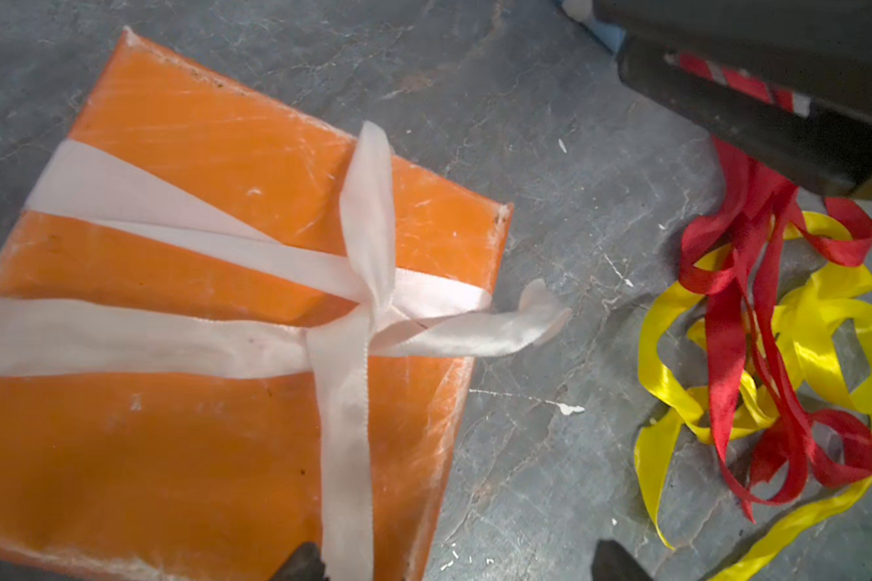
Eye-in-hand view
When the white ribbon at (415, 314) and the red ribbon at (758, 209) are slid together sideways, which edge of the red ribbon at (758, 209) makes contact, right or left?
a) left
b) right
a)
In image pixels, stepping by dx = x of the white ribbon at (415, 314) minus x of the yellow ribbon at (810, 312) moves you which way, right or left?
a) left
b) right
a)
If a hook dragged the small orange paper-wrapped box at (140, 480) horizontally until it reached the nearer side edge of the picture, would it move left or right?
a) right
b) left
b)
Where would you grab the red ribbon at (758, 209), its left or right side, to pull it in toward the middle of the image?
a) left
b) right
a)
